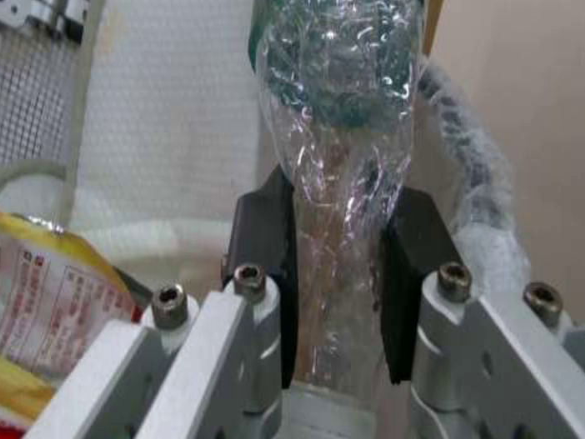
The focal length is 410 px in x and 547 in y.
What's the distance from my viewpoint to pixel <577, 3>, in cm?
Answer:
84.2 cm
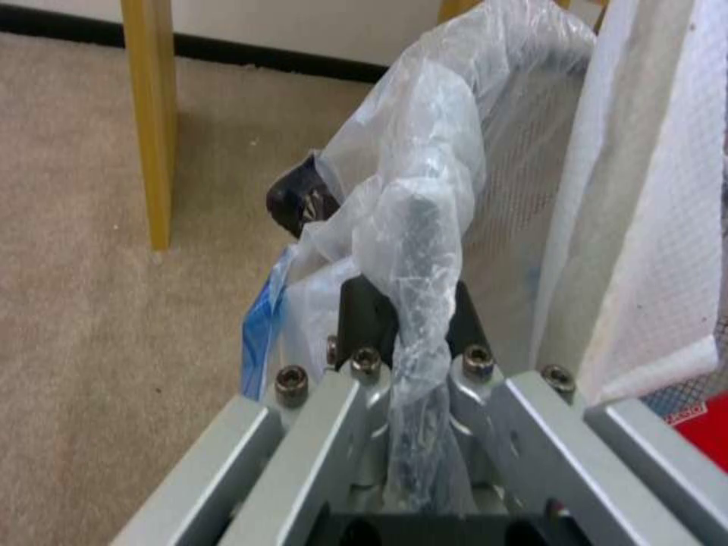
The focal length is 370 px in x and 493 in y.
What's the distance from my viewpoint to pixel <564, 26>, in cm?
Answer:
13.4 cm
